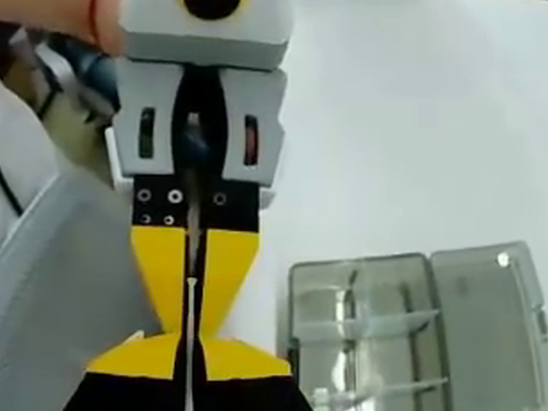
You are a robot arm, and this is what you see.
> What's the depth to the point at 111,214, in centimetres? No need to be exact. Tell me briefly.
26 centimetres or so.
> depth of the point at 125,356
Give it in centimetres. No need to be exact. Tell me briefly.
Its depth is about 9 centimetres.
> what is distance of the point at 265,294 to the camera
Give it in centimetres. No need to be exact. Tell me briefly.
Maybe 33 centimetres.
